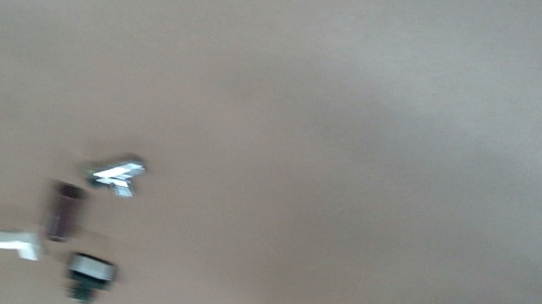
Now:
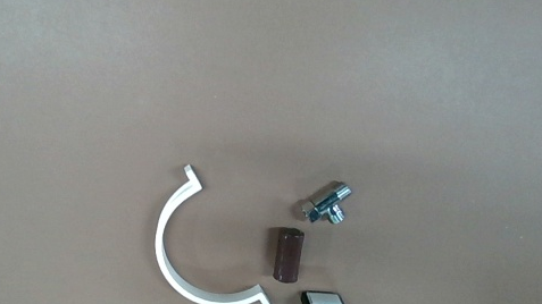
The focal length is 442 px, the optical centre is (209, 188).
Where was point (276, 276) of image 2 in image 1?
[48, 229]
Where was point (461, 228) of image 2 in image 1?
[254, 241]
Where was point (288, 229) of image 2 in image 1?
[69, 187]
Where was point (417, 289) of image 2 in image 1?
[195, 285]
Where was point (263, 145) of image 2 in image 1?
[60, 90]
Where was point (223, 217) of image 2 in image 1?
[3, 152]
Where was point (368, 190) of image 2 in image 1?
[167, 174]
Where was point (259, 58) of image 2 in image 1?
out of view
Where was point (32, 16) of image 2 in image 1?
out of view
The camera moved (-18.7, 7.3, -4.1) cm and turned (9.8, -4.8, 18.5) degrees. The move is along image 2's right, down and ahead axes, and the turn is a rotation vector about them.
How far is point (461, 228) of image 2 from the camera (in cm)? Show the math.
Same point in image 1: (254, 241)
Lens distortion: small
Without the rotation = (254, 241) rotated by (-9.8, 4.8, -18.5) degrees = (321, 296)
Disparity in x = 321 - 461 = -140 px
Pixels from centre = 321 - 209 = 112 px
Depth = (focal length * move right - pixels from centre * move ahead) / disparity = (442 * (-18.7) - 112 * (-4.1)) / (-140) = (-8265.4 - (-459.2)) / (-140) = -7806.2 / (-140) = 55.8 cm
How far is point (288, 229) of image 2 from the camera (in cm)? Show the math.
Same point in image 1: (69, 187)
Lens distortion: small
Without the rotation = (69, 187) rotated by (-9.8, 4.8, -18.5) degrees = (125, 300)
Disparity in x = 125 - 288 = -163 px
Pixels from centre = 125 - 209 = -84 px
Depth = (focal length * move right - pixels from centre * move ahead) / disparity = (442 * (-18.7) - (-84) * (-4.1)) / (-163) = (-8265.4 - 344.4) / (-163) = -8609.8 / (-163) = 52.8 cm
